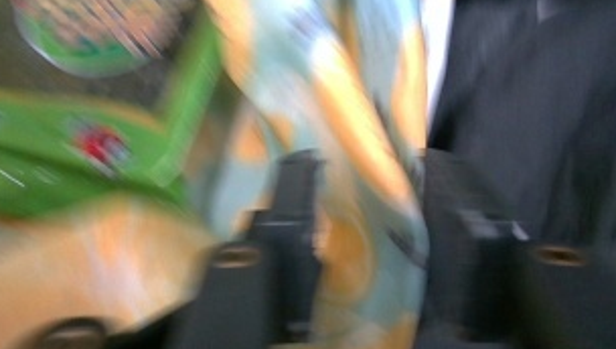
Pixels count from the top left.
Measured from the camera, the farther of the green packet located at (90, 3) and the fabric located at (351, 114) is the green packet.
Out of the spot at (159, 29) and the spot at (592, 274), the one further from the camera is the spot at (159, 29).
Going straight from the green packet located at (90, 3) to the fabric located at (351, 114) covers 12.0 centimeters.
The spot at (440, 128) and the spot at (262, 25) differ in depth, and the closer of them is the spot at (262, 25).
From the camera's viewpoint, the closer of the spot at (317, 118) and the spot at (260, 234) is the spot at (260, 234).
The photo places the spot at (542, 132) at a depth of 22.5 centimeters.
